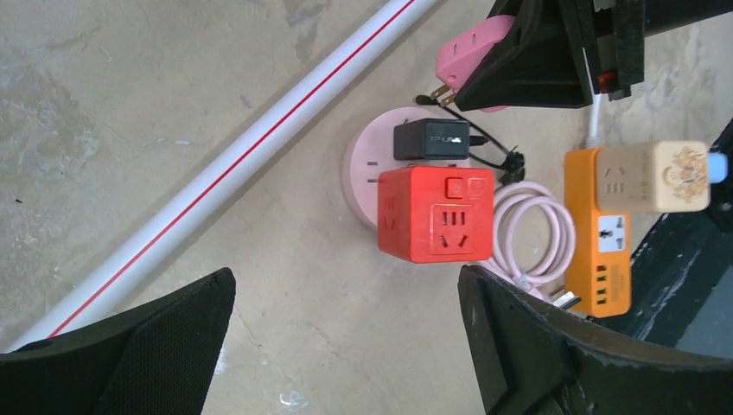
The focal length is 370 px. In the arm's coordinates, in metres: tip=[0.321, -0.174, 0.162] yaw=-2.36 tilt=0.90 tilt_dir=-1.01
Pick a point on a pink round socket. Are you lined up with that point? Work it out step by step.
Pink round socket: pixel (370, 160)
Spot straight below the gripper: (308, 246)
Gap right in the picture: about 0.042 m
Gap up in the picture: about 0.065 m
Picture right, in the arm's axes = (cos(yaw), sin(yaw)) = (cos(-2.36), sin(-2.36)) = (-0.710, -0.704)
Picture up, in the arm's axes = (-sin(yaw), cos(yaw)) = (0.704, -0.710)
Move = gap right * picture right + gap up * picture up = 0.042 * (-0.710, -0.704) + 0.065 * (0.704, -0.710) = (0.016, -0.076) m
Goal = tip + move = (0.321, -0.174) + (0.016, -0.076) = (0.337, -0.250) m
Length of the move = sqrt(0.016^2 + (-0.076)^2) = 0.078 m
Lined up (within 0.02 m)? 0.078 >= 0.02, so no
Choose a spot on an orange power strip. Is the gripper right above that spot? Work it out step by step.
Orange power strip: pixel (599, 270)
Spot straight below the gripper: (308, 246)
Gap right in the picture: about 0.270 m
Gap up in the picture: about -0.025 m
Picture right, in the arm's axes = (cos(yaw), sin(yaw)) = (cos(-2.36), sin(-2.36)) = (-0.710, -0.704)
Picture up, in the arm's axes = (-sin(yaw), cos(yaw)) = (0.704, -0.710)
Move = gap right * picture right + gap up * picture up = 0.270 * (-0.710, -0.704) + (-0.025) * (0.704, -0.710) = (-0.209, -0.172) m
Goal = tip + move = (0.321, -0.174) + (-0.209, -0.172) = (0.112, -0.346) m
Length of the move = sqrt((-0.209)^2 + (-0.172)^2) = 0.271 m
Lined up (within 0.02 m)? 0.271 >= 0.02, so no
